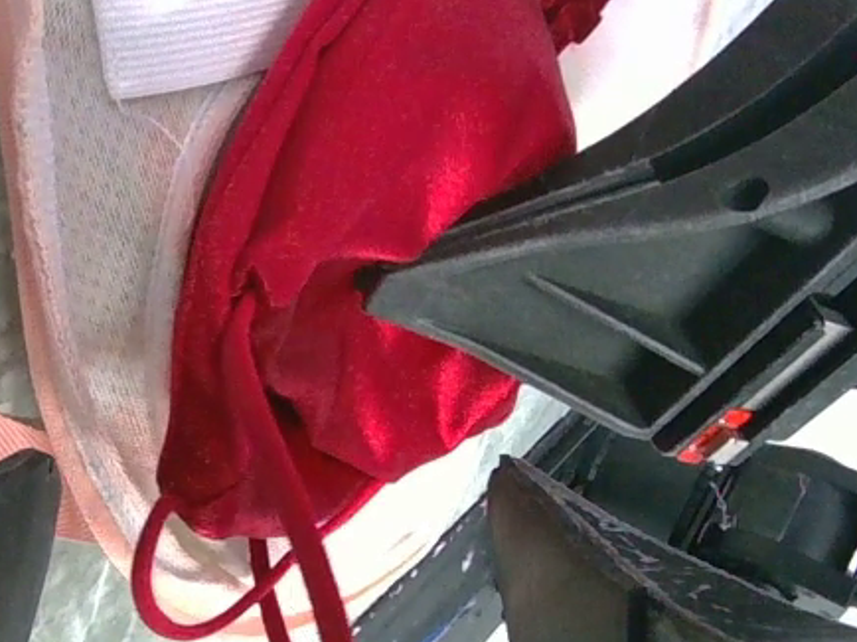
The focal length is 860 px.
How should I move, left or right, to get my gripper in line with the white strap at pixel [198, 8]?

Left

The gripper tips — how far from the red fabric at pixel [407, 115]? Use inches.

~3.1 in

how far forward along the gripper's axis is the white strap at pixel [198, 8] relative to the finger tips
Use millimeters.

~66 mm

